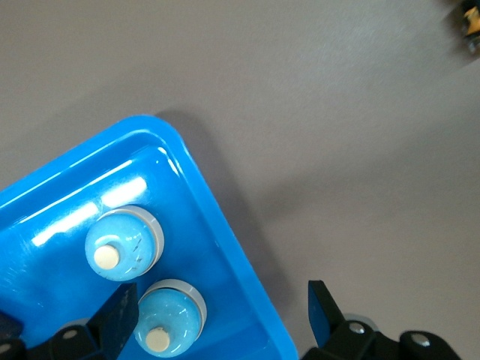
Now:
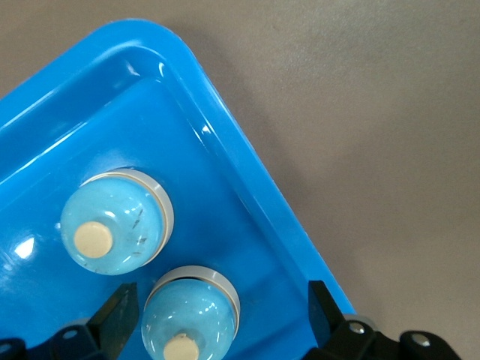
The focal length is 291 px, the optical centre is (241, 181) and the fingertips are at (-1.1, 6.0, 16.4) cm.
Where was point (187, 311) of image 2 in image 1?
[165, 312]
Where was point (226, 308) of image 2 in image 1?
[194, 313]
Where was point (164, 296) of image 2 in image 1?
[151, 299]
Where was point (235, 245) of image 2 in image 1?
[207, 267]
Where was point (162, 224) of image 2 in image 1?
[154, 248]
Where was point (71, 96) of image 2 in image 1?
[101, 157]
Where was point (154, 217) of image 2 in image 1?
[148, 244]
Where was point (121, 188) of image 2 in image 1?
[128, 222]
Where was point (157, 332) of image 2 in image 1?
[143, 324]
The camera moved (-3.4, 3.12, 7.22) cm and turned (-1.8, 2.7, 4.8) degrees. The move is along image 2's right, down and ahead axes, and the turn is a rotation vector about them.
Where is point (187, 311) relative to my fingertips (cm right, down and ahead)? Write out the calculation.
Same point in image 1: (165, 312)
Lens distortion: small
Corrected for the turn = (165, 312) rotated by (1.8, -2.7, -4.8) degrees = (162, 309)
Disparity in x = 162 − 187 = -25 px
Pixels from centre = 162 − 241 = -79 px
Depth = (focal length × move right − pixels from centre × move ahead) / disparity = (291 × (-3.4) − (-79) × 7.22) / (-25) = (-989.4 − (-570.38)) / (-25) = -419.02 / (-25) = 16.8 cm
Right of the camera = (x − centre x) × depth / focal length = (187 − 241) × 16.8 / 291 = -3.1 cm
Down from the camera = (y − centre y) × depth / focal length = (311 − 181) × 16.8 / 291 = 7.5 cm
From the fingertips = (right, down, depth) − fingertips = (-3.1, 7.5, 16.8) − (-1.1, 6.0, 16.4) = (-2.0, 1.5, 0.4) cm
Between the fingers? maybe
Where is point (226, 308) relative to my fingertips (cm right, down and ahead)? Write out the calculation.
Same point in image 1: (194, 313)
Lens distortion: small
Corrected for the turn = (194, 313) rotated by (1.8, -2.7, -4.8) degrees = (191, 307)
Disparity in x = 191 − 226 = -35 px
Pixels from centre = 191 − 241 = -50 px
Depth = (focal length × move right − pixels from centre × move ahead) / disparity = (291 × (-3.4) − (-50) × 7.22) / (-35) = (-989.4 − (-361)) / (-35) = -628.4 / (-35) = 18.0 cm
Right of the camera = (x − centre x) × depth / focal length = (226 − 241) × 18.0 / 291 = -0.9 cm
Down from the camera = (y − centre y) × depth / focal length = (308 − 181) × 18.0 / 291 = 7.9 cm
From the fingertips = (right, down, depth) − fingertips = (-0.9, 7.9, 18.0) − (-1.1, 6.0, 16.4) = (0.2, 1.9, 1.6) cm
Between the fingers? no
